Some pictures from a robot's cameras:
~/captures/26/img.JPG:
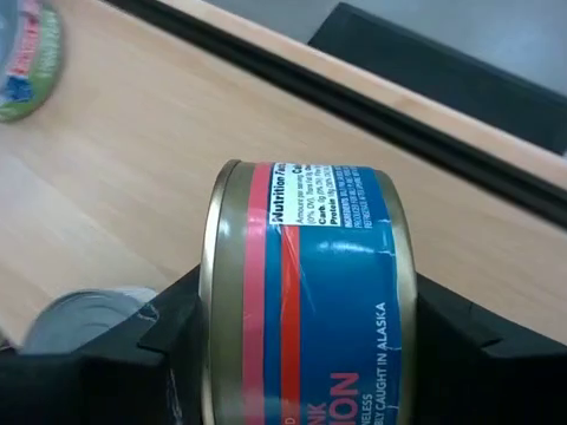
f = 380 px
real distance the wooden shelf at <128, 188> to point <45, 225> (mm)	58
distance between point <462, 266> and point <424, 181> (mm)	38
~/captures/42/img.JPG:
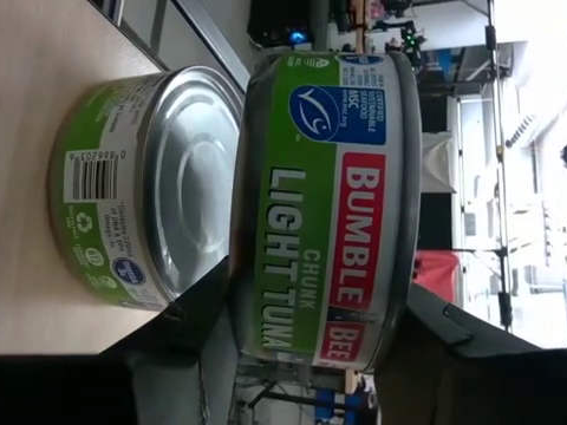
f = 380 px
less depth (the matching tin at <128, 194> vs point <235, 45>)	matching tin at <128, 194>
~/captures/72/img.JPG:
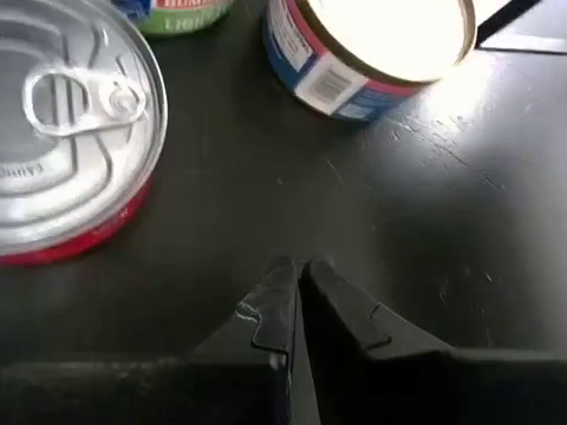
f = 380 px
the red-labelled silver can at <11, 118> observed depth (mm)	97
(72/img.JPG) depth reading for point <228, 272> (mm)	144
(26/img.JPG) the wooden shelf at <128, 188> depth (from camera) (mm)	207
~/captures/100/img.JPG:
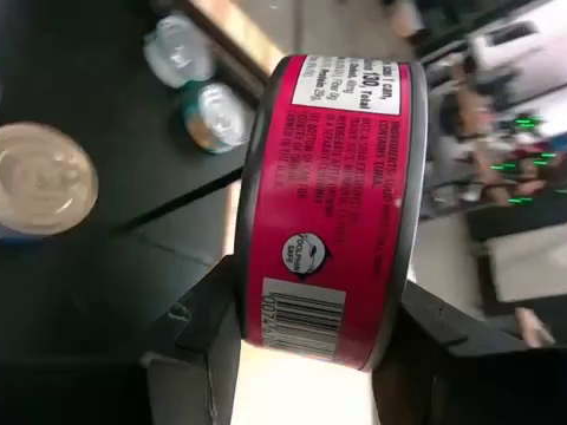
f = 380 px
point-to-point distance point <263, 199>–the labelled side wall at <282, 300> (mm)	22
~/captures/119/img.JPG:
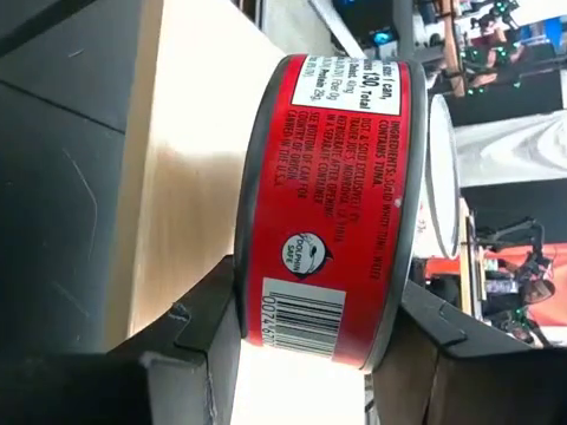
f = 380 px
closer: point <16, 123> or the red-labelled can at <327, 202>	red-labelled can at <327, 202>
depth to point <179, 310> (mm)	72
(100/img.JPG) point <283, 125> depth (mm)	76
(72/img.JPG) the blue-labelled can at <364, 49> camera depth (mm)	139
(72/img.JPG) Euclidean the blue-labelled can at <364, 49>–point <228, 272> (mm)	96
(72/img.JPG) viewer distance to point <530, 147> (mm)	231
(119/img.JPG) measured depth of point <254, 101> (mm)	164
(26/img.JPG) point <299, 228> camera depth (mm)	83
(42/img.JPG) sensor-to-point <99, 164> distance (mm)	99
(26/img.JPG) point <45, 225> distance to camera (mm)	220
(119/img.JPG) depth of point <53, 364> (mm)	34
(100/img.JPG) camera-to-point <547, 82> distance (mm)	3575
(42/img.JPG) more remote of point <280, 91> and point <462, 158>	point <462, 158>
